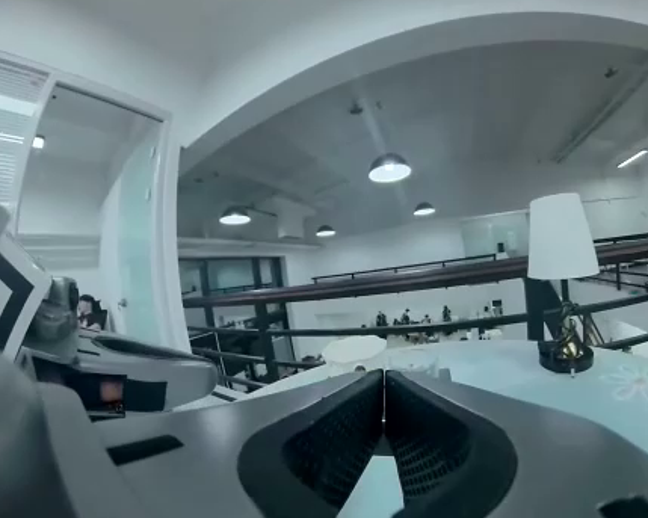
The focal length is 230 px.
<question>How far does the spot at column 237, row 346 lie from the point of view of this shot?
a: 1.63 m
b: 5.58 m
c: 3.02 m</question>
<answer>b</answer>
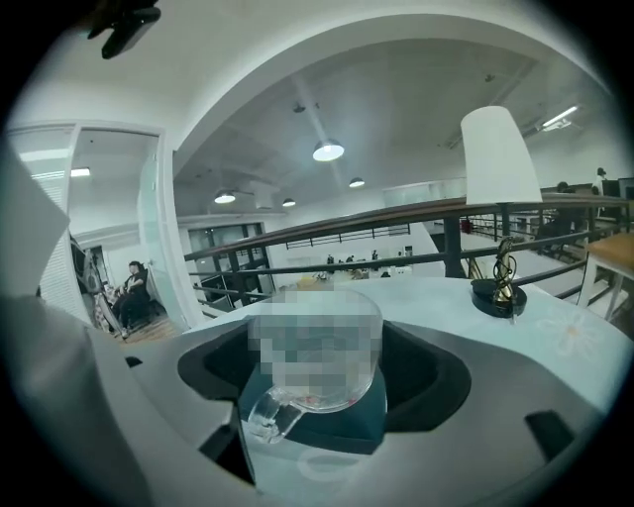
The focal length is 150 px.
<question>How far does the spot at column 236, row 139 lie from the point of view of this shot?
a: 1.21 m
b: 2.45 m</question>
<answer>b</answer>
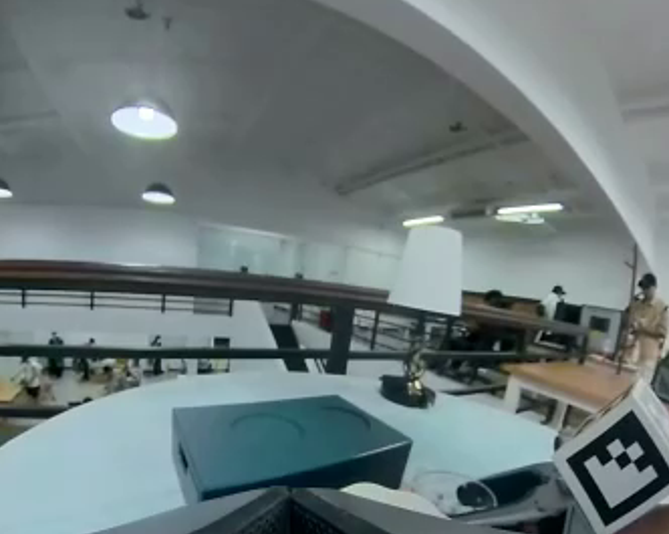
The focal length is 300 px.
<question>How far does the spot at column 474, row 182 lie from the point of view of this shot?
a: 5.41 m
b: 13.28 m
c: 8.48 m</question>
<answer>a</answer>
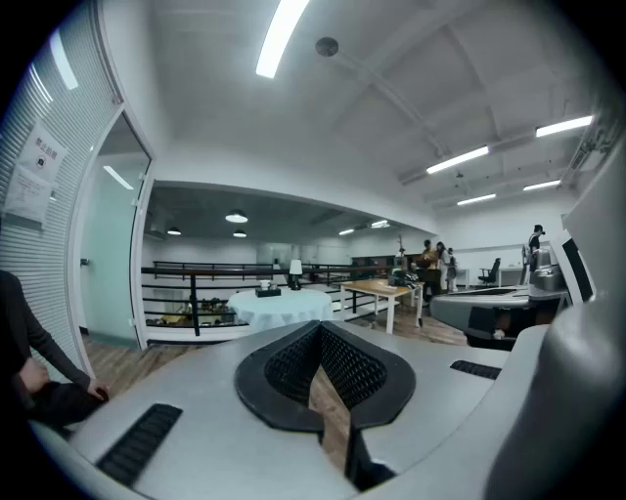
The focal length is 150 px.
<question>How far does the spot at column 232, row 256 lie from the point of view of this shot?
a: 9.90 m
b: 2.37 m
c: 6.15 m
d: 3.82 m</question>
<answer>c</answer>
